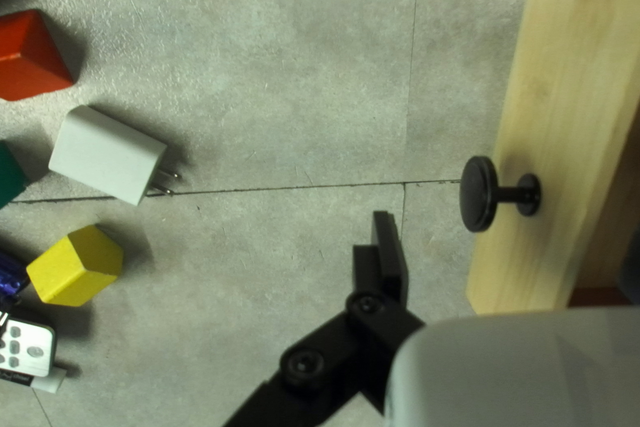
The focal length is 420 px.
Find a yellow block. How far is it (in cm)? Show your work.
Location: (76, 264)
Edges: (57, 242), (96, 294)
Size in pixels = √((96 − 57)² + (294 − 242)²) = 65 px
Real size ≈ 4.1 cm
Distance = focal length × real size / size in pixels = 420 × 4.1 / 65 = 26.5 cm
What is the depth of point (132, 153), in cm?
24.6
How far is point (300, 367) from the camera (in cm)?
9.4
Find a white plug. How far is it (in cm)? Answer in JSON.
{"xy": [108, 155], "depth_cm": 24.5}
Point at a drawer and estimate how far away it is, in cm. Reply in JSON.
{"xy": [563, 103], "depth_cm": 14.7}
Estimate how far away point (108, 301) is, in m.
0.320
